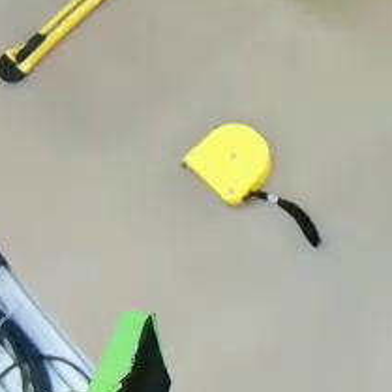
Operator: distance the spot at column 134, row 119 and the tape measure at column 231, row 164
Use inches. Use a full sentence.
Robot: The Euclidean distance from the spot at column 134, row 119 to the tape measure at column 231, row 164 measures 4.4 in.
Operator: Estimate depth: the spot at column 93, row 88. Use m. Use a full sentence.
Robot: In camera coordinates, the spot at column 93, row 88 has a depth of 0.623 m.
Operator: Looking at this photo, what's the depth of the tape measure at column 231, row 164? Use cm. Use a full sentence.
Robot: Seen from the camera, the tape measure at column 231, row 164 lies at a depth of 53.9 cm.
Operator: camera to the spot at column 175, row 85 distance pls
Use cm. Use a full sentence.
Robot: From the viewpoint of this photo, the spot at column 175, row 85 is 60.2 cm away.
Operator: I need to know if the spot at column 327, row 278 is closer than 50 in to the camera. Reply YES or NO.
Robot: YES.
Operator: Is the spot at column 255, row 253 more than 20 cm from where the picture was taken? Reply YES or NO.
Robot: YES.
